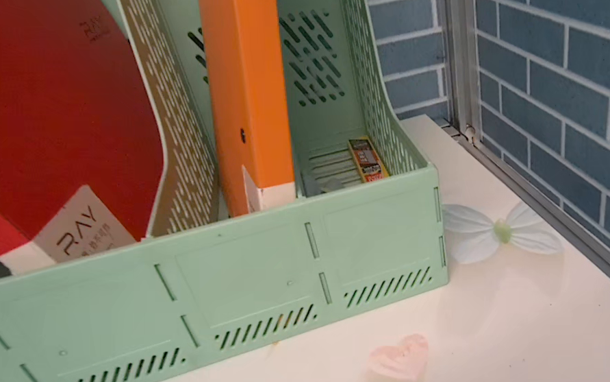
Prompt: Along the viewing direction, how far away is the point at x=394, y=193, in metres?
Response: Its depth is about 0.282 m.

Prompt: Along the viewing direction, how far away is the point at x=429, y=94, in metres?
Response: Its depth is about 0.590 m.

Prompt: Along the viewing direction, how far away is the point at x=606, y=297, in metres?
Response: Its depth is about 0.264 m.

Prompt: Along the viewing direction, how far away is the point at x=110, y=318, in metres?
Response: Its depth is about 0.295 m.

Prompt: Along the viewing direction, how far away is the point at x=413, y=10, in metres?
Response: Its depth is about 0.544 m.

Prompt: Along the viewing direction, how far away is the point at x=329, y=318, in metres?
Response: Its depth is about 0.316 m.

